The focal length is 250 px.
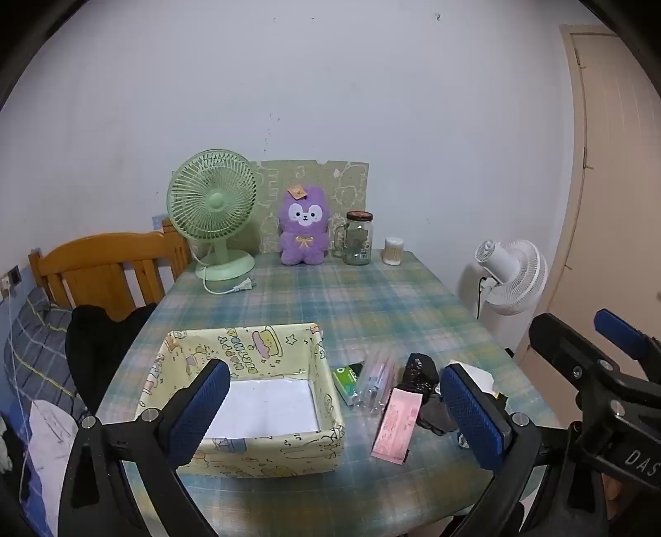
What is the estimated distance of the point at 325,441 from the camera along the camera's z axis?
0.182 metres

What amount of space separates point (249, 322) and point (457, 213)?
2.533ft

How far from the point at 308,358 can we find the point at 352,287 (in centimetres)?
30.6

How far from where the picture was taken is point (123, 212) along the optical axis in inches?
23.76

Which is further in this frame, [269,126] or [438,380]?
[269,126]

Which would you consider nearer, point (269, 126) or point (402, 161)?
point (269, 126)

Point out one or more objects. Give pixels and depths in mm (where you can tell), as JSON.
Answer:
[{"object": "cotton-swab tub", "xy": [393, 251], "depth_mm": 709}, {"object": "green desk fan", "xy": [215, 215], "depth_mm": 495}, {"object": "wooden chair", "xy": [111, 269]}, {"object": "yellow patterned fabric box", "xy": [247, 396], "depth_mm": 306}, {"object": "green packet", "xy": [347, 379], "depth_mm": 328}, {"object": "purple plush toy", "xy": [303, 225], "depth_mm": 659}]

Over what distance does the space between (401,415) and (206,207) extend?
1.712 ft

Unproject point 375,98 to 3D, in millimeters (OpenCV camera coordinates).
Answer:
(123, -563, 588)

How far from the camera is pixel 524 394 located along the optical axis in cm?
30.4

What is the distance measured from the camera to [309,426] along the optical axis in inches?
10.94

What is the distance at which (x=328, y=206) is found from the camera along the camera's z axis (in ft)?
2.429

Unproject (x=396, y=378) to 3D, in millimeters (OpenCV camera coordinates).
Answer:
(94, 133, 355)

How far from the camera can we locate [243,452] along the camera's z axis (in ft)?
0.562

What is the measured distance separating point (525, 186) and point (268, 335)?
1.117 meters

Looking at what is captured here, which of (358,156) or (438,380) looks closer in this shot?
(438,380)

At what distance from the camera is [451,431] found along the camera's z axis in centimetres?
27.0

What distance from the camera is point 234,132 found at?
1.908 feet
